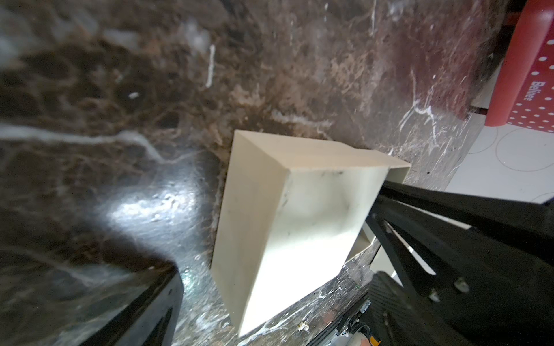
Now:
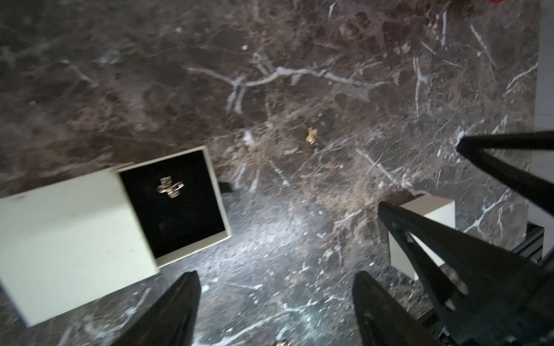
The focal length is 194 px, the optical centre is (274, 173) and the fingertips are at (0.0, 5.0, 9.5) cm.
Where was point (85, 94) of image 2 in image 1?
[360, 38]
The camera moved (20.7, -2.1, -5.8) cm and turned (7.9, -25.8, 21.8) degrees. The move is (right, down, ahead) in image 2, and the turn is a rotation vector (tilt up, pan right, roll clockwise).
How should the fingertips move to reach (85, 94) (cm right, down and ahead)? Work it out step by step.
Match in image 1: (360, 38)
Lens distortion: small
Without the rotation = (360, 38) rotated by (-7.9, 25.8, -21.8) degrees = (406, 1)
Parallax in x = 406 − 85 = 321 px
Pixels from centre = 406 − 274 = 132 px
Depth = (focal length × move right − pixels from centre × move ahead) ÷ parallax = (194 × 20.7 − 132 × (-5.8)) ÷ 321 = (4015.8 − (-765.6)) ÷ 321 = 4781.4 ÷ 321 = 14.9 cm
Right of the camera ≈ -14.6 cm
Down from the camera ≈ -5.7 cm
Offset = (right, down, depth) − fingertips = (-14.6, -5.7, 14.9) − (0.0, 5.0, 9.5) = (-14.6, -10.7, 5.4) cm
Between the fingers? no
